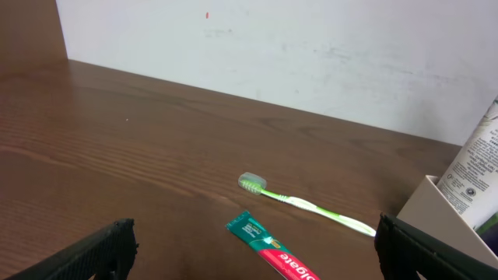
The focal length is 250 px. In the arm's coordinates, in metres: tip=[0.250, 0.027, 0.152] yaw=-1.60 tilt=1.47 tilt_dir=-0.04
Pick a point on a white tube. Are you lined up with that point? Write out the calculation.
White tube: at (468, 183)
Where the gripper would land if it went straight down: below the picture
Offset right in the picture ~ 0.223 m
Offset up in the picture ~ 0.124 m
Picture right, in the arm's axes = (cos(yaw), sin(yaw)) = (cos(-1.60), sin(-1.60)) = (-0.029, -1.000)
Picture up, in the arm's axes = (-sin(yaw), cos(yaw)) = (1.000, -0.029)
Move = offset right * picture right + offset up * picture up = 0.223 * (-0.029, -1.000) + 0.124 * (1.000, -0.029) = (0.118, -0.227) m
Goal = tip + move = (0.250, 0.027) + (0.118, -0.227) = (0.368, -0.200) m
Distance to move = sqrt(0.118**2 + (-0.227)**2) = 0.256 m
Lined up (within 0.02 m)? 0.256 >= 0.02, so no
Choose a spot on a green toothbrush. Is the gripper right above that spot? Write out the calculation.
Green toothbrush: at (251, 182)
Where the gripper would land if it went straight down: below the picture
Offset right in the picture ~ 0.031 m
Offset up in the picture ~ 0.207 m
Picture right, in the arm's axes = (cos(yaw), sin(yaw)) = (cos(-1.60), sin(-1.60)) = (-0.029, -1.000)
Picture up, in the arm's axes = (-sin(yaw), cos(yaw)) = (1.000, -0.029)
Move = offset right * picture right + offset up * picture up = 0.031 * (-0.029, -1.000) + 0.207 * (1.000, -0.029) = (0.206, -0.037) m
Goal = tip + move = (0.250, 0.027) + (0.206, -0.037) = (0.456, -0.010) m
Distance to move = sqrt(0.206**2 + (-0.037)**2) = 0.209 m
Lined up (within 0.02 m)? 0.209 >= 0.02, so no
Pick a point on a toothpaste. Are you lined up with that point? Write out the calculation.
Toothpaste: at (244, 226)
Where the gripper would land if it went straight down: below the picture
Offset right in the picture ~ 0.024 m
Offset up in the picture ~ 0.132 m
Picture right, in the arm's axes = (cos(yaw), sin(yaw)) = (cos(-1.60), sin(-1.60)) = (-0.029, -1.000)
Picture up, in the arm's axes = (-sin(yaw), cos(yaw)) = (1.000, -0.029)
Move = offset right * picture right + offset up * picture up = 0.024 * (-0.029, -1.000) + 0.132 * (1.000, -0.029) = (0.131, -0.028) m
Goal = tip + move = (0.250, 0.027) + (0.131, -0.028) = (0.381, -0.001) m
Distance to move = sqrt(0.131**2 + (-0.028)**2) = 0.134 m
Lined up (within 0.02 m)? 0.134 >= 0.02, so no
